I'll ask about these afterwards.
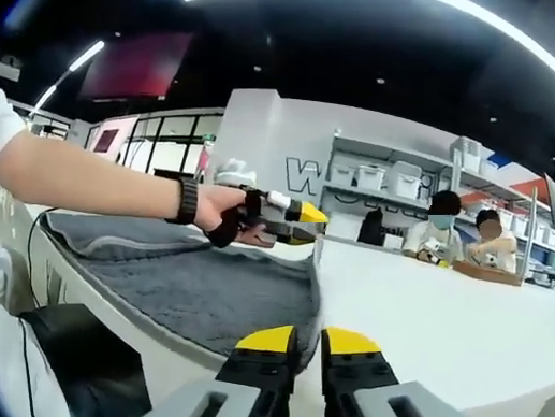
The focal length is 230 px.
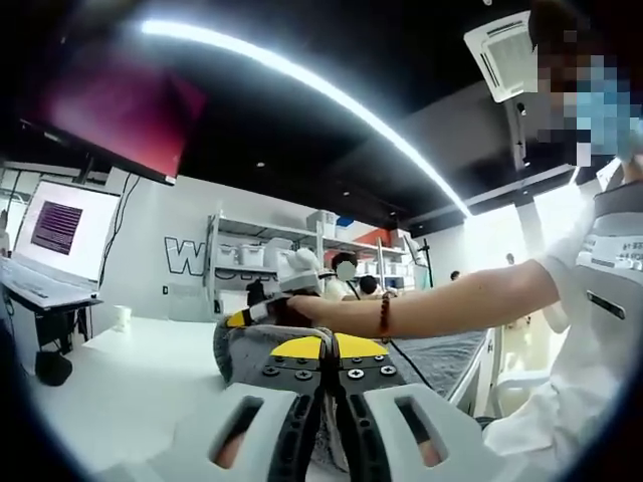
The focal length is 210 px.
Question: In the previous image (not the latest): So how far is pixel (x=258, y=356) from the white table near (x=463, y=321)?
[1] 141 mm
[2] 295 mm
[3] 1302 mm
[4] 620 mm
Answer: [2]

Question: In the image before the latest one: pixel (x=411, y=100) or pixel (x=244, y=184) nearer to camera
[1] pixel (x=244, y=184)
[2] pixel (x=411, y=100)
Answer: [1]

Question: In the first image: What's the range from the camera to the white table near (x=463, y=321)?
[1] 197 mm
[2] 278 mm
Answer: [1]

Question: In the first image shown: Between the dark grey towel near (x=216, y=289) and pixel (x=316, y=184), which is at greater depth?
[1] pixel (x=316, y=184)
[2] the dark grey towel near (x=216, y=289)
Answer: [1]

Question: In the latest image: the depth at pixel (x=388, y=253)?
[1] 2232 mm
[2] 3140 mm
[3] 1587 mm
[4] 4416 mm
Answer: [4]

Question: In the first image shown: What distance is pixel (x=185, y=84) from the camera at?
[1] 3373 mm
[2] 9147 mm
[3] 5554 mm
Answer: [1]

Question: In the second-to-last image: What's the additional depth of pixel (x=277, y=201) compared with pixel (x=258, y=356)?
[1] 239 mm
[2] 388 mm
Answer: [1]

